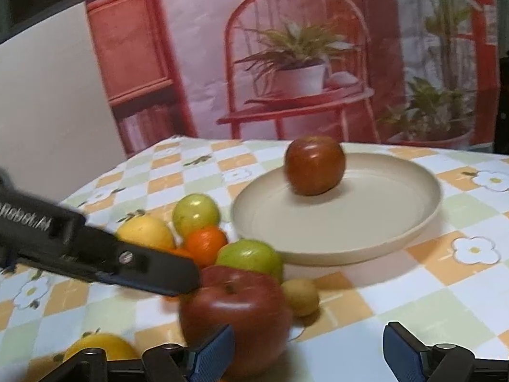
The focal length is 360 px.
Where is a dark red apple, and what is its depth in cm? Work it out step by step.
Pixel: (314, 161)
Opposite edges: (283, 165), (345, 165)
Span in the image = 345 - 283 = 62 px
True span ≈ 6.2 cm
Depth = focal length × true span / span in the image = 360 × 6.2 / 62 = 36.0 cm
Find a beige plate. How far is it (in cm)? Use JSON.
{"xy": [386, 198], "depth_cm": 33.8}
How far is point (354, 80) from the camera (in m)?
0.949
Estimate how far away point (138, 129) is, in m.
0.849
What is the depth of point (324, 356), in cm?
20.5
